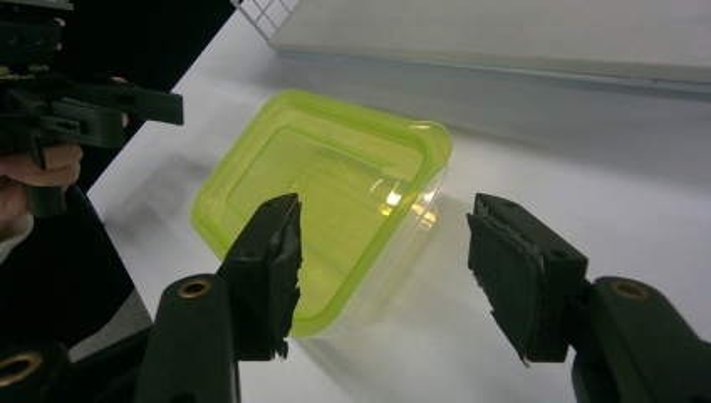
Work out which of the container at (336, 187) and point (212, 59) is closer to the camera. container at (336, 187)
Work out which of point (674, 138) and point (89, 57) is closer to the camera. point (674, 138)
Work out which of point (450, 355) and point (289, 123) is closer to the camera. point (450, 355)
Work out which of point (384, 351) and point (27, 136) is closer to the camera. point (384, 351)
Now find how far point (212, 59) is from the container at (336, 187). Measure in inches. No need to be exact. Just the number. 14
distance point (89, 57) and point (384, 351)
Measure in inches. No need to be exact. Just the number. 39
Now find how far point (674, 138) is from point (289, 123). Measure in inches. No need to be exact. Just the number. 8
What's the length of the vector from point (27, 136) to point (450, 355) (inches)? No need to be exact. Just the number. 12
